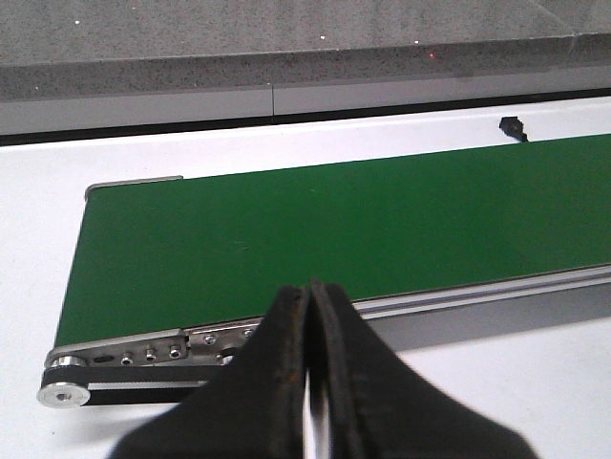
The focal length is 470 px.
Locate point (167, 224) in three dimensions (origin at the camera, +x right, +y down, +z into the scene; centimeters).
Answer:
(-10.7, 1.2, 36.3)

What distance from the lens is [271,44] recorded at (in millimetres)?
540

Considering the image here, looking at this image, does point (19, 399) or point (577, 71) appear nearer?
point (19, 399)

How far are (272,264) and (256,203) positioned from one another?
6.7 cm

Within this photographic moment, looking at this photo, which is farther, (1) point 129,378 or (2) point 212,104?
(2) point 212,104

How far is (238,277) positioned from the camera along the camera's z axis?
325 mm

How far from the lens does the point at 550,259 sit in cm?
34.3

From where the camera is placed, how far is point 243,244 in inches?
13.73

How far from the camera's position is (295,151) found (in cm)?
55.1

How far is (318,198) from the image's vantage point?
0.39m

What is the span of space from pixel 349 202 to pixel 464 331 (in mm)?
137

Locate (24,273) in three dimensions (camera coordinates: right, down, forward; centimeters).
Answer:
(-24.4, 5.7, 40.9)

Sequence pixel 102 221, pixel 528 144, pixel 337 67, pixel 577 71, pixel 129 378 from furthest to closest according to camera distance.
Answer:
1. pixel 577 71
2. pixel 337 67
3. pixel 528 144
4. pixel 102 221
5. pixel 129 378

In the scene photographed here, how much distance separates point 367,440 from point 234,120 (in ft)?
1.83

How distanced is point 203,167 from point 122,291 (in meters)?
0.23

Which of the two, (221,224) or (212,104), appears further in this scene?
(212,104)

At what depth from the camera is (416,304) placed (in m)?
0.33

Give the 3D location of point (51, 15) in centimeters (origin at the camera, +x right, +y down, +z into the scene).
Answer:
(-31.8, -24.0, 58.8)

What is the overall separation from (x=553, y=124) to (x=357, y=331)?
60.5 centimetres

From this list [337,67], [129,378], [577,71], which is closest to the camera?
[129,378]

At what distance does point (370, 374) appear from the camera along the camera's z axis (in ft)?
0.25

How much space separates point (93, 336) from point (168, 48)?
0.35 meters

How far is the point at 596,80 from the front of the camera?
0.65 m
